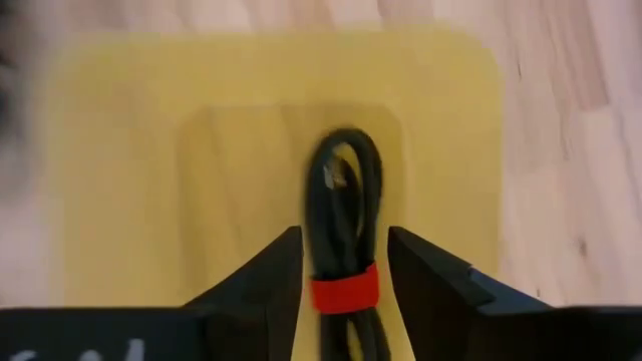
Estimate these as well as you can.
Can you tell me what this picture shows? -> A robot or hand-held gripper's dark fingers are reaching toward a looped black item with a red band, which lies in a yellow tray on a wooden surface.
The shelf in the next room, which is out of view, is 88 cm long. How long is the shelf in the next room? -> 88 cm
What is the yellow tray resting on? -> A wooden surface
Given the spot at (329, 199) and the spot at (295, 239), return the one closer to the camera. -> the spot at (295, 239)
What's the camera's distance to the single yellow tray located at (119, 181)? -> 16.4 cm
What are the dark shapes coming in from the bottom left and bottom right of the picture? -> They are the fingers of the gripper.
